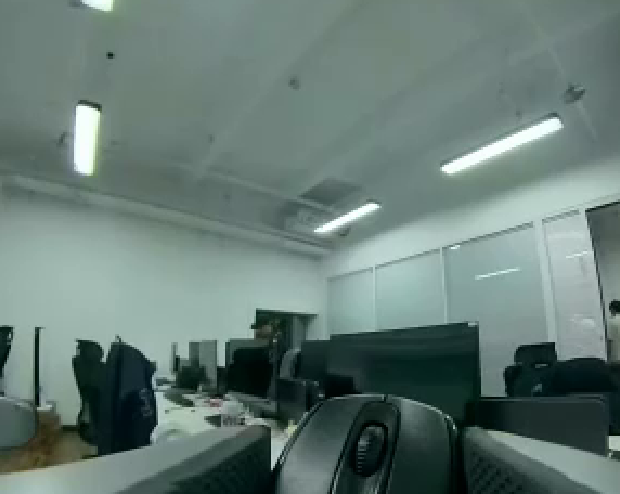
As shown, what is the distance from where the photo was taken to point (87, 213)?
4.73m

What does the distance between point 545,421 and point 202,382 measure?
3.08m

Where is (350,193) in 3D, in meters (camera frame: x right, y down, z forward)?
(0.721, -0.980, 5.971)

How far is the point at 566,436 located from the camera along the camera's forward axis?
24.26 inches

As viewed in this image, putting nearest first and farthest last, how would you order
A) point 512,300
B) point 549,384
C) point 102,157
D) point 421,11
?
point 549,384 → point 421,11 → point 512,300 → point 102,157

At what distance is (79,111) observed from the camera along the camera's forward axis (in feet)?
8.97

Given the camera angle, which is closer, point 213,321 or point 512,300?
point 512,300

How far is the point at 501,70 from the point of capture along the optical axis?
9.124ft

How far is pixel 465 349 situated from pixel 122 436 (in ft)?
4.42

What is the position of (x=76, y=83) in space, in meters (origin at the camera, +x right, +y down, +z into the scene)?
(-2.682, -1.850, 3.254)

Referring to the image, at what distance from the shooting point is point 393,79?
3.32 metres

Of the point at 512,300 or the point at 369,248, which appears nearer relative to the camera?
the point at 512,300

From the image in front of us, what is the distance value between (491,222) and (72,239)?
5.89 m

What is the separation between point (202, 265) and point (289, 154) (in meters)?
2.32

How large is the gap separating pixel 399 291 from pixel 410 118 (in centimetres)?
250.4

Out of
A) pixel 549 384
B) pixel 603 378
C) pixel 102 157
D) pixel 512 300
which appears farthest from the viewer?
pixel 102 157

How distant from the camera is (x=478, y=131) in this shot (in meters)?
3.94

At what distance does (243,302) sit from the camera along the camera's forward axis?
5.71 metres

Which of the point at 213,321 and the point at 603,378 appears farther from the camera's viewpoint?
the point at 213,321

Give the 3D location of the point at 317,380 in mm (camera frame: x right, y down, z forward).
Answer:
(35, 863, 2038)

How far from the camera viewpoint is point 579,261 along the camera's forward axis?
2.74m

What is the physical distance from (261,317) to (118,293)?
2.37 m

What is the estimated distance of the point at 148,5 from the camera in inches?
97.98
